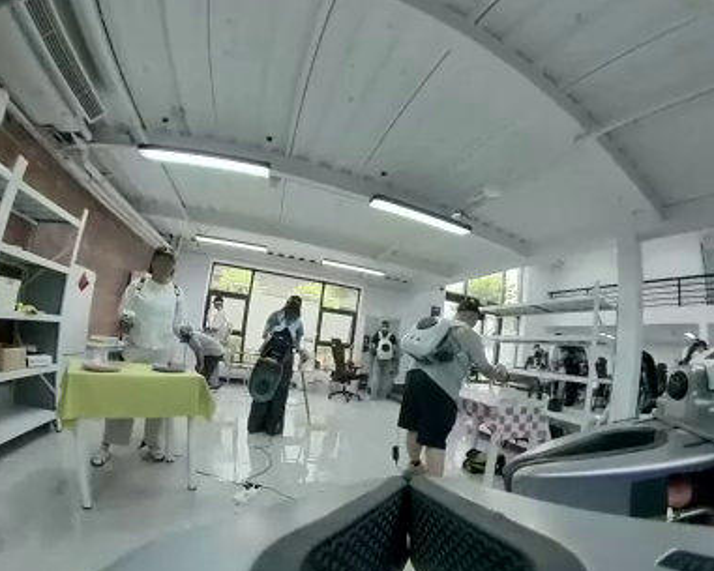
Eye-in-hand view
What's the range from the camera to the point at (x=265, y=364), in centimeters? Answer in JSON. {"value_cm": 278.7}
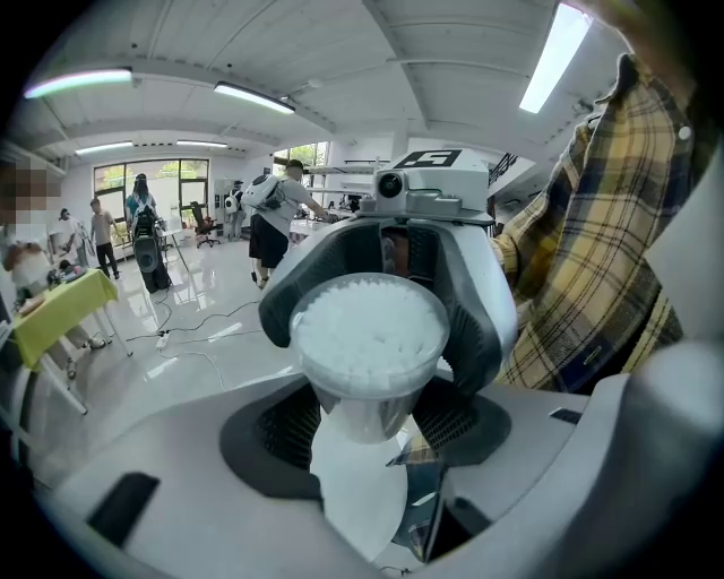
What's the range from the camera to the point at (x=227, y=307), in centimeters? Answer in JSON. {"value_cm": 167.6}
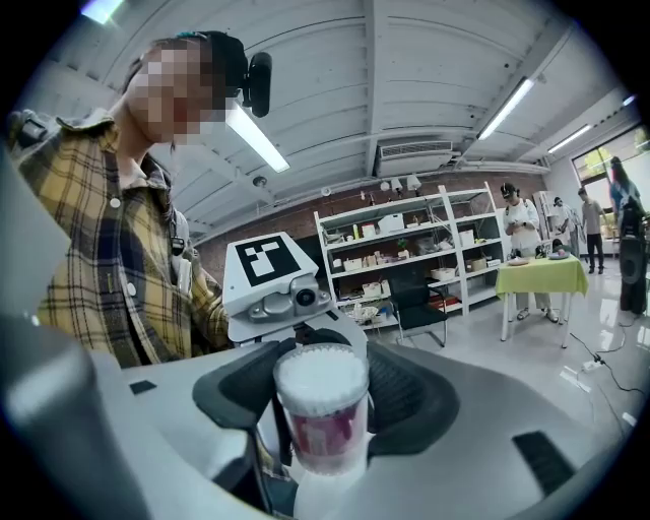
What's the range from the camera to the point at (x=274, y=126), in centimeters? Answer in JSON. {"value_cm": 140.4}
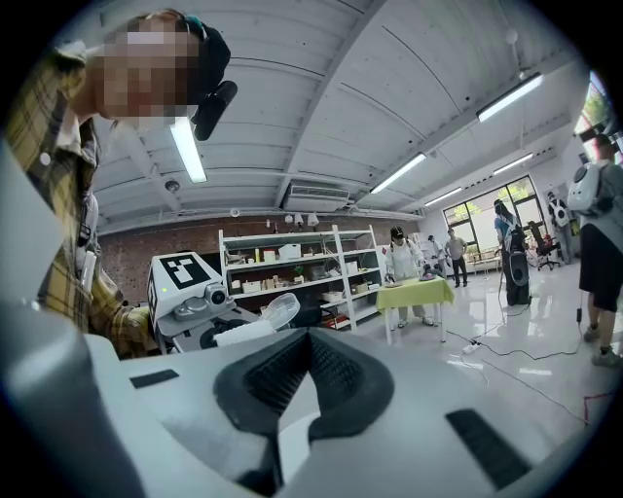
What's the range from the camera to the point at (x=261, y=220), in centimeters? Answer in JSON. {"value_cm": 289.5}
